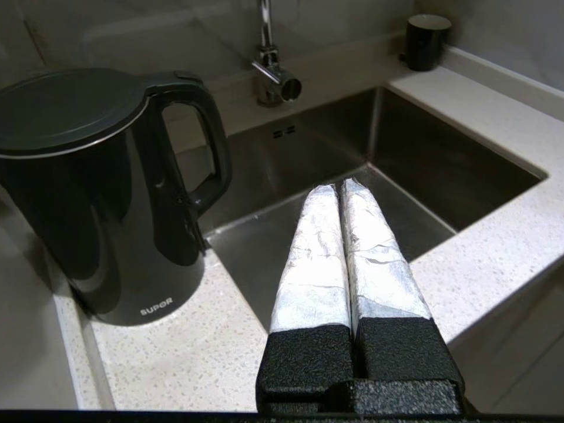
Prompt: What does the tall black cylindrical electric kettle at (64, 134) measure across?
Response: It's about 18.7cm across.

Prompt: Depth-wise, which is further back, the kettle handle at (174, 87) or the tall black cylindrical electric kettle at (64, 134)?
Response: The kettle handle is the farther one.

